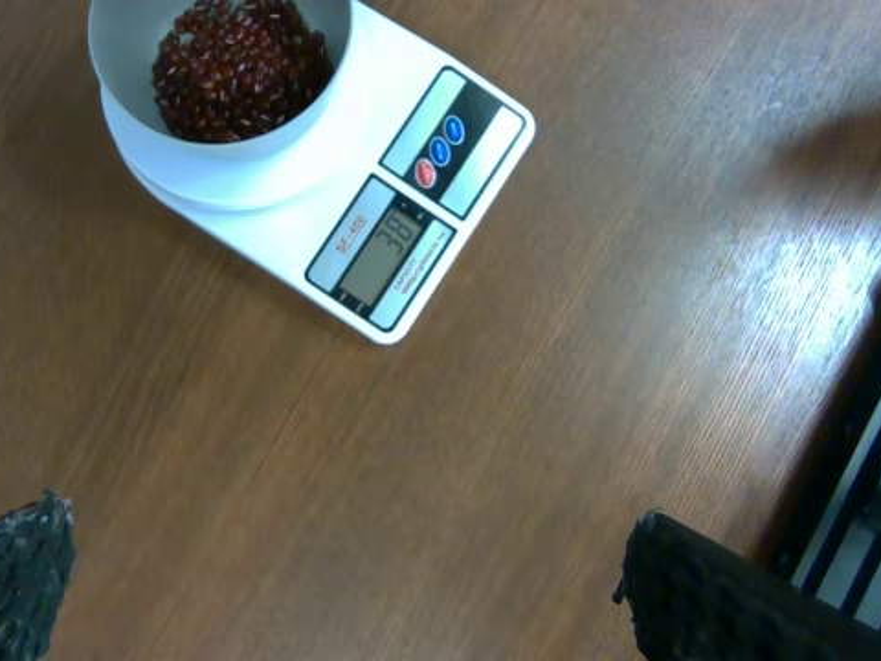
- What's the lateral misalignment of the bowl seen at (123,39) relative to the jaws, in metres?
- left: 0.112 metres
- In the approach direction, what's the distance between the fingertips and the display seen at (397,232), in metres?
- 0.240 metres
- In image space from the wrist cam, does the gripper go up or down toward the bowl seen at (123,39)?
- up
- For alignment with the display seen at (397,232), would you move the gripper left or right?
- right
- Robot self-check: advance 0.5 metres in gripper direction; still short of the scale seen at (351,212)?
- no
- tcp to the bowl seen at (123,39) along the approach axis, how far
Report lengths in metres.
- 0.245 metres
